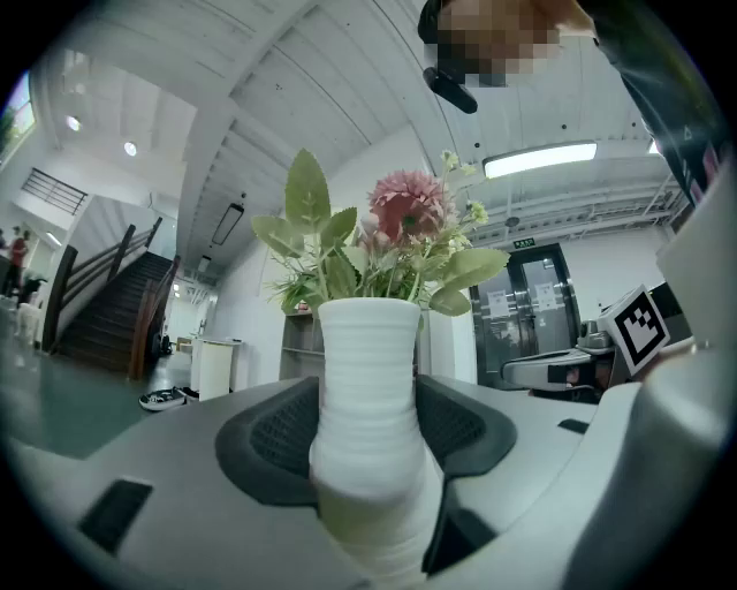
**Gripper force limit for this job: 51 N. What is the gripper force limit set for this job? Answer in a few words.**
51 N

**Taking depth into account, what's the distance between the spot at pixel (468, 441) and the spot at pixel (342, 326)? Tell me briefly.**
Roughly 72 millimeters in a straight line.

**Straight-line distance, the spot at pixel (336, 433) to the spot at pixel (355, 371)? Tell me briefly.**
Around 34 millimeters.

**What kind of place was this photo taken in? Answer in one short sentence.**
It is a bright indoor space with white walls, a high ceiling and a staircase.

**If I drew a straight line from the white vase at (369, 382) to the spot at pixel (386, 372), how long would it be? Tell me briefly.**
9 millimeters or so.

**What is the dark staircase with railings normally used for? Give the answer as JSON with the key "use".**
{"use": "walking up and down between floors"}

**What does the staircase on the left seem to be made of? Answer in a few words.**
Dark wood, by the look of it

